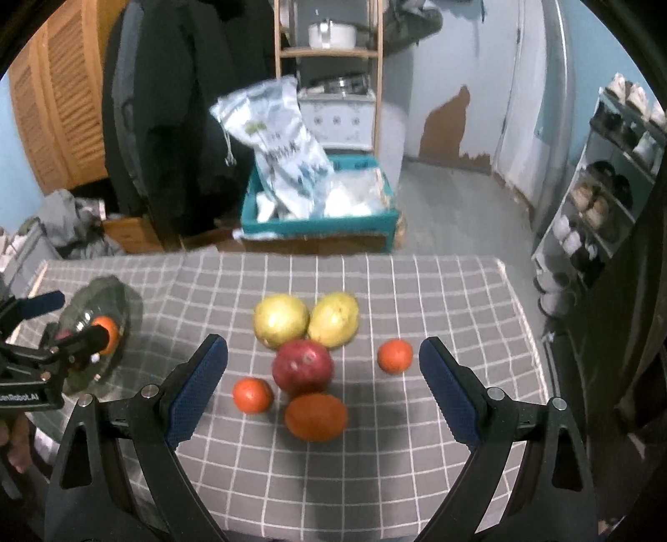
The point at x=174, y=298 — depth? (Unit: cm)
Close to 36.4 centimetres.
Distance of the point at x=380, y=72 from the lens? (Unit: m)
The point at x=380, y=72 sits about 0.545 metres away.
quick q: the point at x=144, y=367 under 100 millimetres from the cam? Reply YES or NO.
NO.
